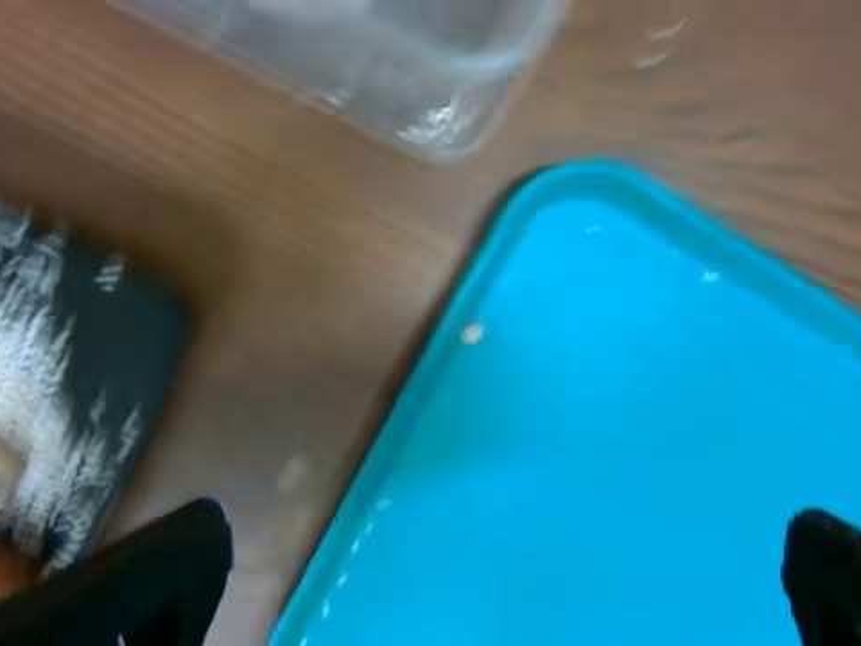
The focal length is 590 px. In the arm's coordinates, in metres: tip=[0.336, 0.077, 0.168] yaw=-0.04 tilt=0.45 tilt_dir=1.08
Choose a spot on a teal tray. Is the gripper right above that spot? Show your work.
Teal tray: pixel (687, 395)
Where the gripper would land: (427, 380)
Offset right in the image: about 0.129 m
Offset up in the image: about -0.011 m
Image right, in the arm's axes = (cos(yaw), sin(yaw)) = (cos(-0.04), sin(-0.04)) = (0.999, -0.040)
Image up, in the arm's axes = (-sin(yaw), cos(yaw)) = (0.040, 0.999)
Move = offset right * image right + offset up * image up = 0.129 * (0.999, -0.040) + (-0.011) * (0.040, 0.999) = (0.128, -0.016) m
Goal = tip + move = (0.336, 0.077) + (0.128, -0.016) = (0.464, 0.061) m
Length of the move = sqrt(0.128^2 + (-0.016)^2) = 0.129 m
Lined up (within 0.02 m)? 0.129 >= 0.02, so no
